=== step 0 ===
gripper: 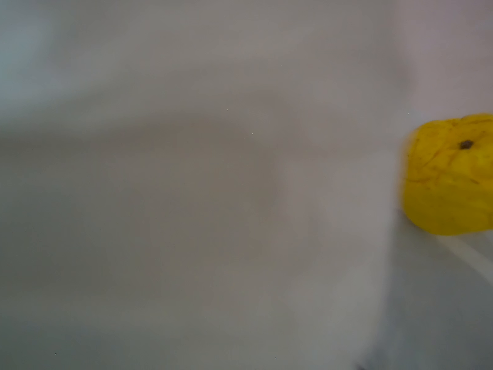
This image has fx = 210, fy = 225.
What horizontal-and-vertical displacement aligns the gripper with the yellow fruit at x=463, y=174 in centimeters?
right by 14.2 centimetres / up by 3.4 centimetres
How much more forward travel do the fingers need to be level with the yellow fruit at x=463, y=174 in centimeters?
5.0 centimetres
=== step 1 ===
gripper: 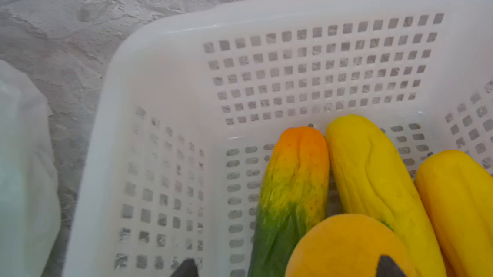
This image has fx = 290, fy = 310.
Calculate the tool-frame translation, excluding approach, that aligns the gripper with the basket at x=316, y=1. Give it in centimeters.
right by 2.3 centimetres / up by 5.9 centimetres
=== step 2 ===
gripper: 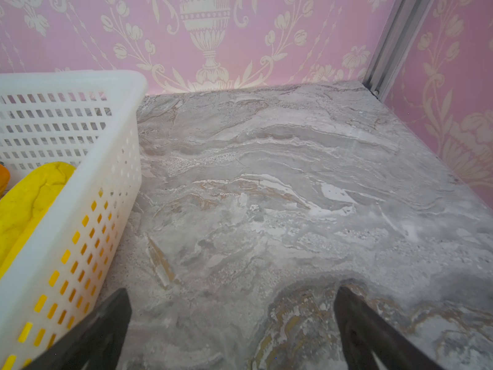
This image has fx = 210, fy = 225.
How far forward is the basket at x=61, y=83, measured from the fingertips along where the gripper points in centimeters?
16.1 centimetres
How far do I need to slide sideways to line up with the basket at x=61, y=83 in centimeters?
left by 16.3 centimetres
